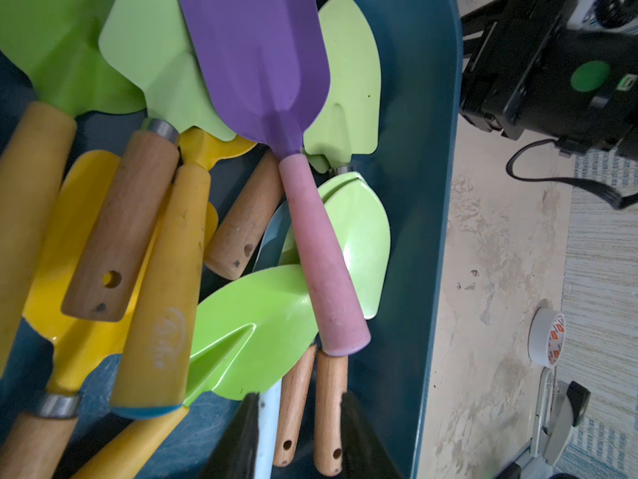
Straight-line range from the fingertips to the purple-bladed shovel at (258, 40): 6.1 inches.
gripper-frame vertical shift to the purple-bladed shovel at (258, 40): 4.3 inches up.
